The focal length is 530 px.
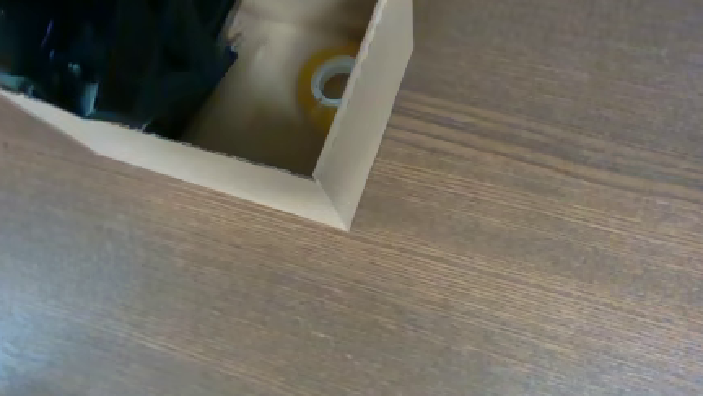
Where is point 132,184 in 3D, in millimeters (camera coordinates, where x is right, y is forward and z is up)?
(-152, 366, 9)

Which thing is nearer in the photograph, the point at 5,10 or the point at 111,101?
the point at 5,10

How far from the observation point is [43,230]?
0.366 metres

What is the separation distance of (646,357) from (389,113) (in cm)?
21.0

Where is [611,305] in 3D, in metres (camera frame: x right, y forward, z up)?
(0.150, 0.302, -0.062)

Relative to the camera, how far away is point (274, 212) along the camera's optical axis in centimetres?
34.6

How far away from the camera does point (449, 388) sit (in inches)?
11.88

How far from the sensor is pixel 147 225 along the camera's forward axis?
0.356m

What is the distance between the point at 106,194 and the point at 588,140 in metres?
0.322

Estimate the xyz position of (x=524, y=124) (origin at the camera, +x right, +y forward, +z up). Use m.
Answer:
(0.110, 0.340, 0.046)

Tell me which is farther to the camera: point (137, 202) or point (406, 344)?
point (137, 202)

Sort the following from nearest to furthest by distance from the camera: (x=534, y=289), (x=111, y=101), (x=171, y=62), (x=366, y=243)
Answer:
(x=111, y=101)
(x=171, y=62)
(x=534, y=289)
(x=366, y=243)

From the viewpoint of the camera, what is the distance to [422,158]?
13.49 inches

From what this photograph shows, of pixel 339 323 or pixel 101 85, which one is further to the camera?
pixel 339 323

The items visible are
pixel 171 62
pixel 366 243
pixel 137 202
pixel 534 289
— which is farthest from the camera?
pixel 137 202

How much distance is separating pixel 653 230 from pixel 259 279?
0.788ft

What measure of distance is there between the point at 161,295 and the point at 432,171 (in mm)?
193

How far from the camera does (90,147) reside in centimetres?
35.9

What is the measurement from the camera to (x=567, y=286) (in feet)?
1.013

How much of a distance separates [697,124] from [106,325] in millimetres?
394

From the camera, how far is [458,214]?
329 mm

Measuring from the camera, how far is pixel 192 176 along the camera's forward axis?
336 millimetres

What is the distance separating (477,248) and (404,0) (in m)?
0.148
